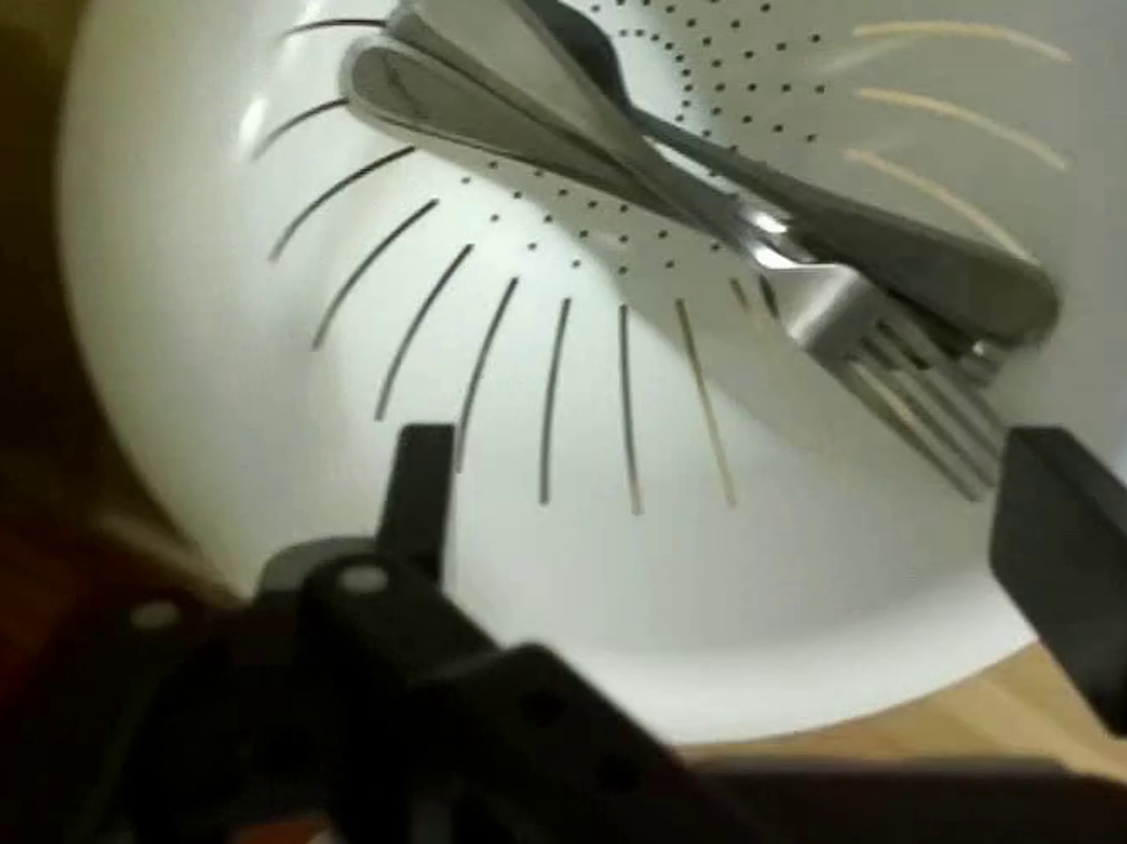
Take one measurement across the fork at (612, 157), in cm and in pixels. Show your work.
True span ≈ 19.6 cm
Endpoints: (393, 16), (981, 394)
Apparent span = √((981 - 393)² + (394 - 16)²) = 699 px
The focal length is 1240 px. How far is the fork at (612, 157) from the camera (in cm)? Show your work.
Distance from the camera = focal length × true span / apparent span = 1240 × 19.6 / 699 = 34.8 cm
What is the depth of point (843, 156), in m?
0.384
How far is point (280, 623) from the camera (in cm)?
11.4
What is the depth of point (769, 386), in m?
0.392
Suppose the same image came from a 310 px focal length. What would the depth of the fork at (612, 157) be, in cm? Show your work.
Distance from the camera = focal length × true span / apparent span = 310 × 19.6 / 699 = 8.7 cm
